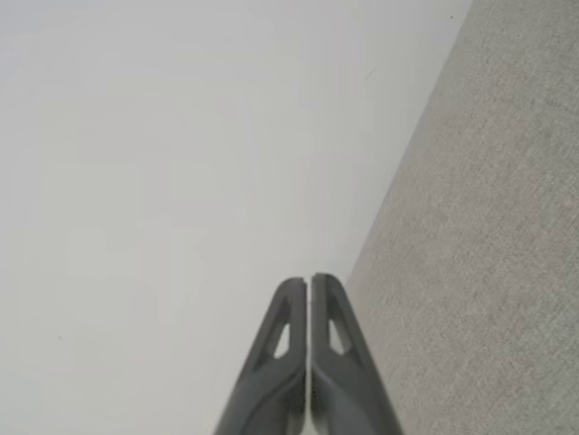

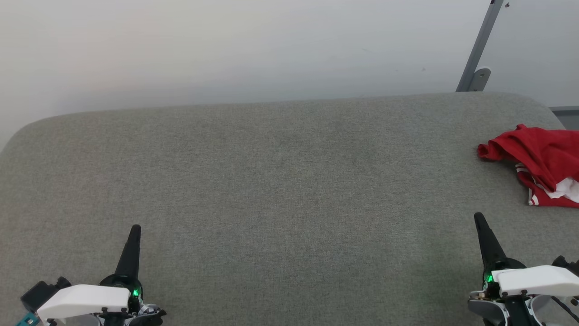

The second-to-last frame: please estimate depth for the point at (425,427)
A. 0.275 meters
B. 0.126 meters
A
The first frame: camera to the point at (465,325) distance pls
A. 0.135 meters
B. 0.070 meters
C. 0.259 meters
C
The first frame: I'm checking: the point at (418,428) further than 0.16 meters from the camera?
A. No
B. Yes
B
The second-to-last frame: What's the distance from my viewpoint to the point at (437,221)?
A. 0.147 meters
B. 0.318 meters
B
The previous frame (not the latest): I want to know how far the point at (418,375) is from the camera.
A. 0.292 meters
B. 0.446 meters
A
